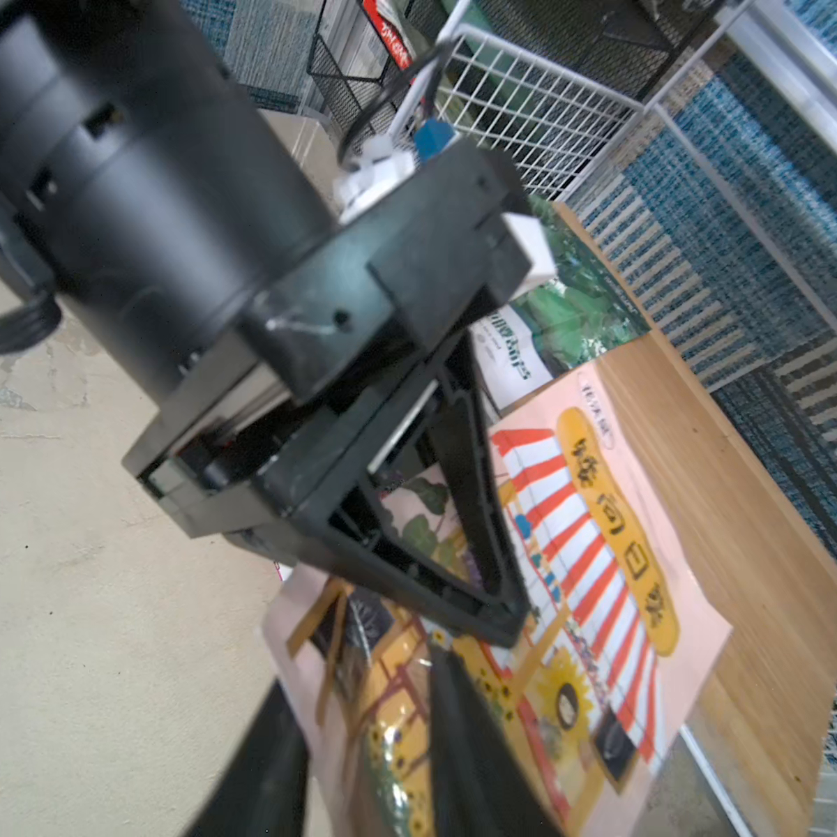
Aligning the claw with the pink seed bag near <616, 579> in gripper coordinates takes 0.088 meters right and 0.039 meters down.
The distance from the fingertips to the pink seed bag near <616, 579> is 0.117 meters.
